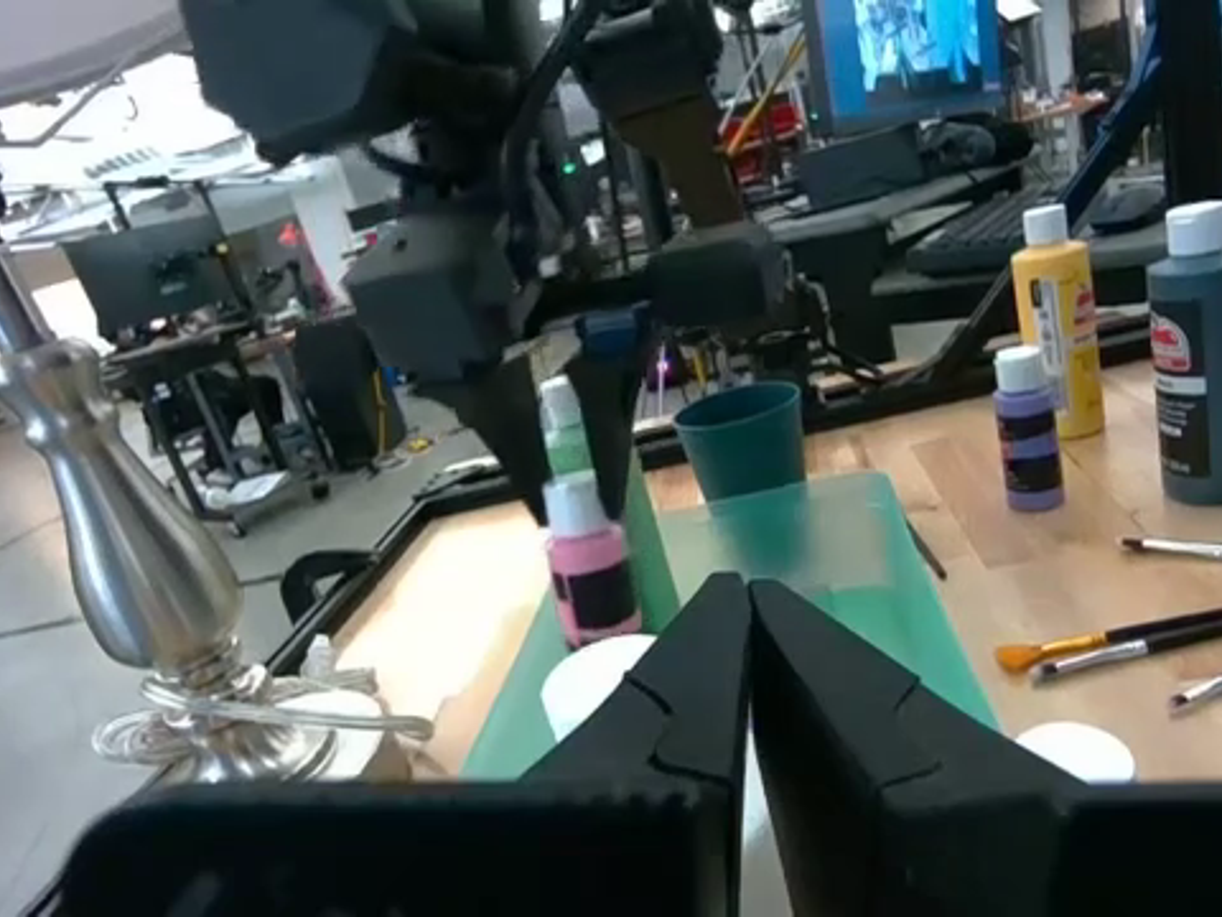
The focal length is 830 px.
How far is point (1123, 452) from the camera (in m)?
0.537
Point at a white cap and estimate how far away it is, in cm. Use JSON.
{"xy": [1197, 220], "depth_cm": 43.3}
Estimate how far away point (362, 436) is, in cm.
365.9
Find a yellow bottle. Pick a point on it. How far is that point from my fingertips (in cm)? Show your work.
Where the fingertips would meet: pixel (745, 611), depth ≈ 11.0 cm
Yellow bottle: pixel (1055, 296), depth ≈ 55.4 cm
Ahead = object depth - fingertip depth = 55.4 - 11.0 = 44.4 cm
Right of the fingertips ≈ 25.1 cm
Down from the fingertips ≈ -13.4 cm
Distance = sqrt(ahead^2 + right^2 + down^2) = sqrt(44.4^2 + 25.1^2 + (-13.4)^2) = 52.7 cm
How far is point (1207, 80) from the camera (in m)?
0.658
